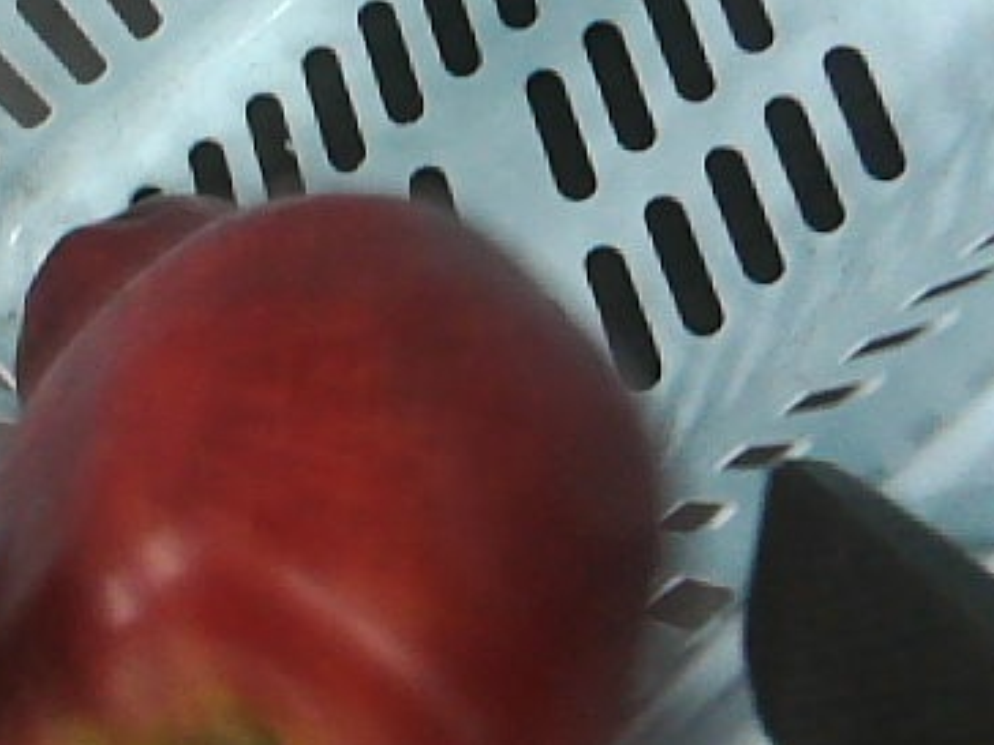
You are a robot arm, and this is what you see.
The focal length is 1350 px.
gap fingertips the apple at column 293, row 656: 9 mm.
